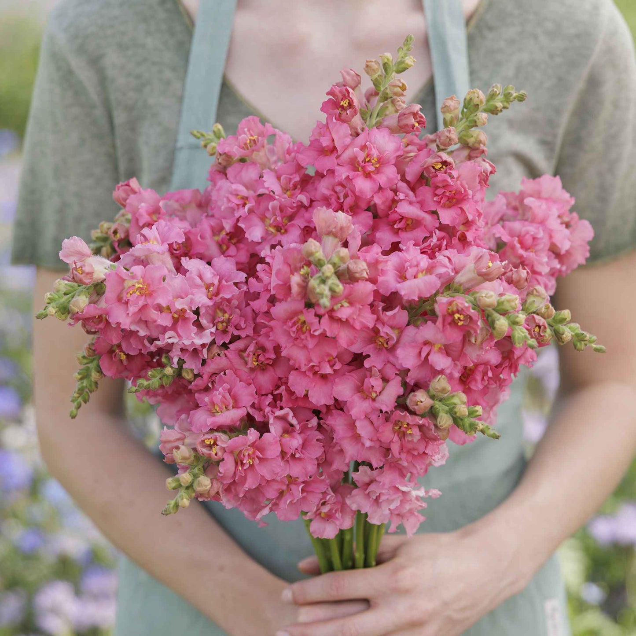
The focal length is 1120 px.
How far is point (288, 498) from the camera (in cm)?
61.5
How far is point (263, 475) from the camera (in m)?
0.606
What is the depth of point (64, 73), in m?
0.843
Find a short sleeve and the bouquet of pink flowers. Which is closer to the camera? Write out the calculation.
Short sleeve: pixel (65, 151), depth ≈ 84.8 cm
Bouquet of pink flowers: pixel (328, 308), depth ≈ 57.7 cm
Compare the depths: 57.7 < 84.8
Closer to the camera: bouquet of pink flowers
